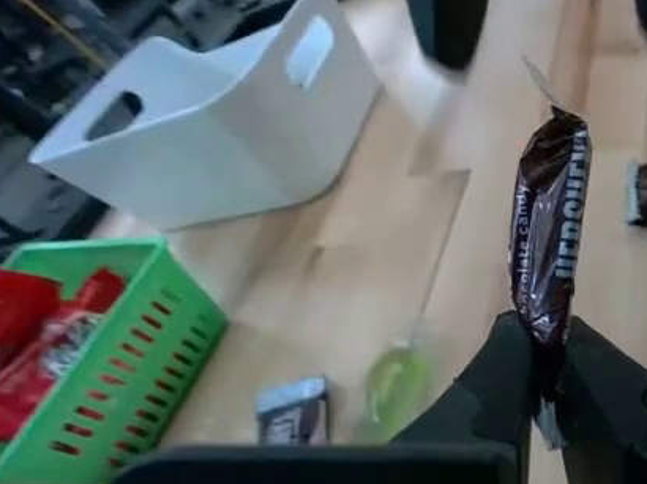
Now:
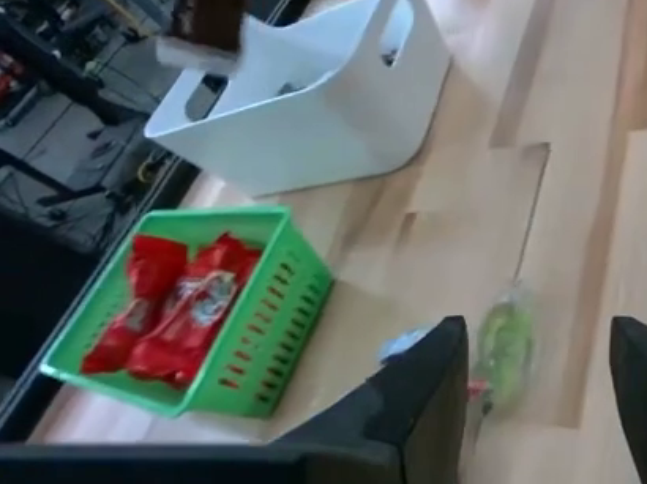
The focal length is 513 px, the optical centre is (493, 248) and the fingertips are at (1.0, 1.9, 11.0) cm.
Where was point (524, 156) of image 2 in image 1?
[442, 185]
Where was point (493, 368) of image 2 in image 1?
[379, 423]
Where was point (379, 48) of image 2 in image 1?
[286, 67]
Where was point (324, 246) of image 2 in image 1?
[222, 284]
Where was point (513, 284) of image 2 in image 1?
[417, 324]
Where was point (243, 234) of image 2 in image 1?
[122, 269]
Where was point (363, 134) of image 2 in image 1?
[266, 161]
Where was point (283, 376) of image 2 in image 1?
[150, 435]
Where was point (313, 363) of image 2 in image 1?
[187, 419]
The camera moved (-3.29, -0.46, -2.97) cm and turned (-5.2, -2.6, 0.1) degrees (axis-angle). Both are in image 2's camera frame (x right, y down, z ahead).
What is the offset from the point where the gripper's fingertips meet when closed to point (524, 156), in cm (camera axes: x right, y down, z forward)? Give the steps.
Same point in image 1: (442, 185)
Lens distortion: small
Without the rotation = (442, 185) rotated by (5.2, 2.6, -0.1) degrees = (465, 137)
Parallax in x = 465 − 524 = -59 px
Pixels from centre = 465 − 493 = -28 px
Depth = (focal length × move right − pixels from centre × move ahead) ÷ parallax = (513 × (-3.29) − (-28) × (-2.97)) ÷ (-59) = (-1687.77 − 83.16) ÷ (-59) = -1770.93 ÷ (-59) = 30.0 cm
Right of the camera = (x − centre x) × depth ÷ focal length = (524 − 493) × 30.0 ÷ 513 = 1.8 cm
Down from the camera = (y − centre y) × depth ÷ focal length = (156 − 248) × 30.0 ÷ 513 = -5.4 cm
Offset = (right, down, depth) − fingertips = (1.8, -5.4, 30.0) − (1.0, 1.9, 11.0) = (0.8, -7.3, 19.0) cm
Between the fingers? no
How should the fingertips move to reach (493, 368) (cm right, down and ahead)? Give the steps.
Same point in image 1: (379, 423)
Lens distortion: small
Without the rotation = (379, 423) rotated by (5.2, 2.6, -0.1) degrees = (406, 371)
Parallax in x = 406 − 493 = -87 px
Pixels from centre = 406 − 493 = -87 px
Depth = (focal length × move right − pixels from centre × move ahead) ÷ parallax = (513 × (-3.29) − (-87) × (-2.97)) ÷ (-87) = (-1687.77 − 258.39) ÷ (-87) = -1946.16 ÷ (-87) = 22.4 cm
Right of the camera = (x − centre x) × depth ÷ focal length = (493 − 493) × 22.4 ÷ 513 = 0.0 cm
Down from the camera = (y − centre y) × depth ÷ focal length = (368 − 248) × 22.4 ÷ 513 = 5.2 cm
Offset = (right, down, depth) − fingertips = (0.0, 5.2, 22.4) − (1.0, 1.9, 11.0) = (-1.0, 3.3, 11.4) cm
Between the fingers? no
